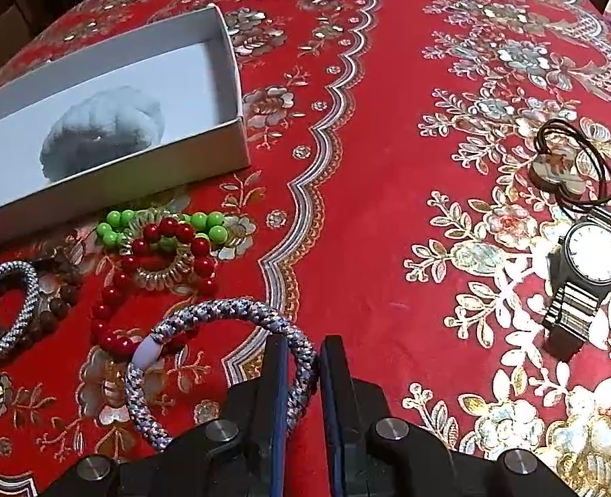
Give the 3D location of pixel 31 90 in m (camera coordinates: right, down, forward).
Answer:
(-0.282, -0.163, 0.340)

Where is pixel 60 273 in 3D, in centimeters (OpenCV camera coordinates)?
(-14.1, 1.5, 20.9)

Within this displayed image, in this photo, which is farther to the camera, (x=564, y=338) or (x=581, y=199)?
(x=581, y=199)

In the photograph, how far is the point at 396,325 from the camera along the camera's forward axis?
0.172 m

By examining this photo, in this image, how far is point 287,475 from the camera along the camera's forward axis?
139 mm

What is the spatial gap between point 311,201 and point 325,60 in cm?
15.6

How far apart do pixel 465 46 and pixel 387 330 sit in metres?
0.271

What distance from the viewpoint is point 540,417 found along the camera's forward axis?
138 millimetres

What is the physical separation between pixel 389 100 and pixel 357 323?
0.543ft

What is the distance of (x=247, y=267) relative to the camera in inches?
7.80

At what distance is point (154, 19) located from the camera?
1.437ft

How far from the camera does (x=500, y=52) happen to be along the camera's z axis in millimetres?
302

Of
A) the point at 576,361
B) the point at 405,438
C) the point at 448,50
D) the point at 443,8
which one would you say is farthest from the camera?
the point at 443,8

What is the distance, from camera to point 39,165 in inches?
10.82

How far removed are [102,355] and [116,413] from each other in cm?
3.1

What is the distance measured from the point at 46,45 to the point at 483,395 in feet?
2.181

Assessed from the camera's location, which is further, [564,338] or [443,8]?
[443,8]

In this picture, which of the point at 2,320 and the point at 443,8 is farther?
the point at 443,8

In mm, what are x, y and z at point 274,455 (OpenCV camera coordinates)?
(-6, 39, 72)

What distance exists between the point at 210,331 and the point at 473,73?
26.4 centimetres

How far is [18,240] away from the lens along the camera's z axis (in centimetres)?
23.0

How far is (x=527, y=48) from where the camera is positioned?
30.5cm

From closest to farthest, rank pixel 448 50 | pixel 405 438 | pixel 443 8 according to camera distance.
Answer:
pixel 405 438
pixel 448 50
pixel 443 8
